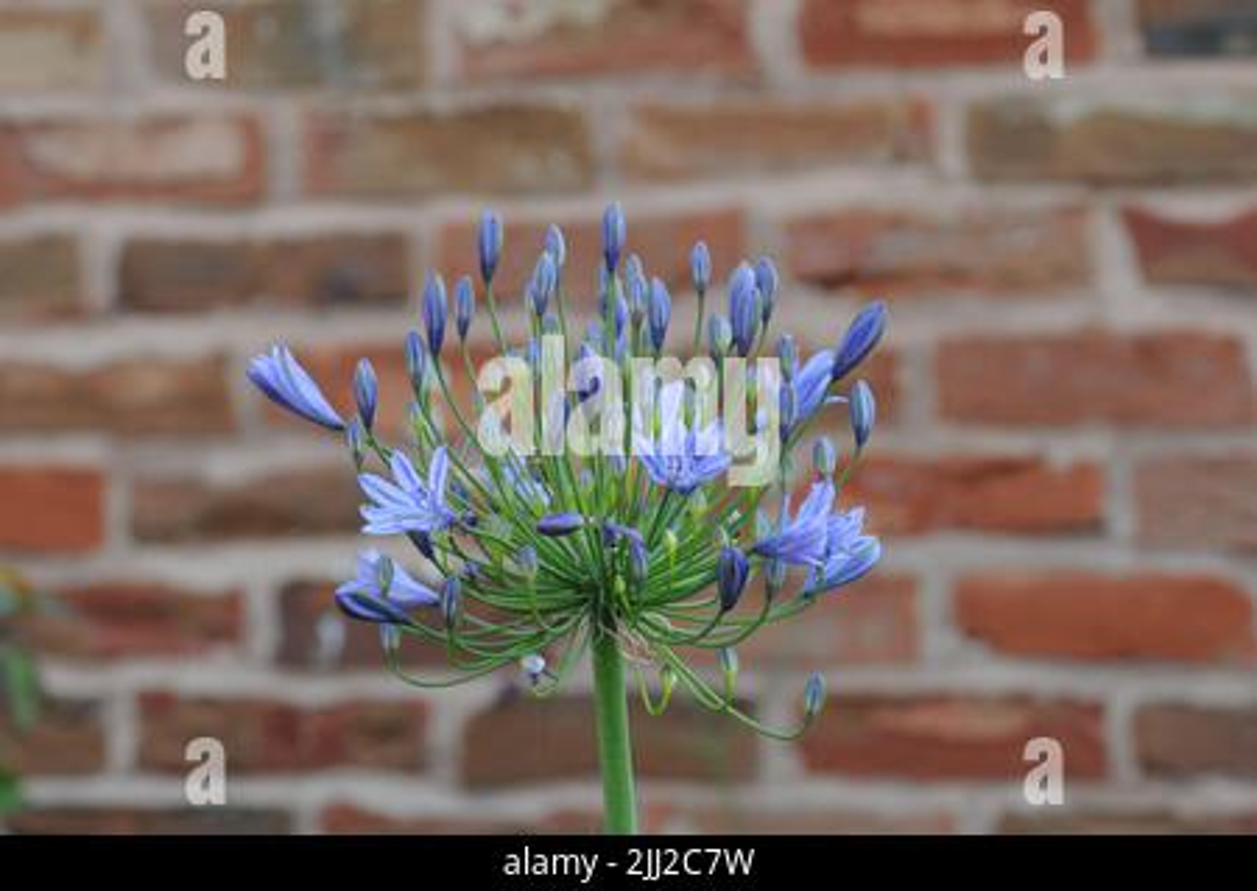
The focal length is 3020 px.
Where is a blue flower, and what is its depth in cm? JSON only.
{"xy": [680, 445], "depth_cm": 96.9}
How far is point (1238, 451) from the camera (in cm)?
199.0
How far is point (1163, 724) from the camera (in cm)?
199.5
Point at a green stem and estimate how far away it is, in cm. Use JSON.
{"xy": [613, 735], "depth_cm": 98.8}
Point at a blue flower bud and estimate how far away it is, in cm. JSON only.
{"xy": [744, 308], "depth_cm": 98.1}
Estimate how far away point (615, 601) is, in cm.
100.6
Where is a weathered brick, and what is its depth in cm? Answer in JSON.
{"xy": [769, 138], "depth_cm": 203.4}
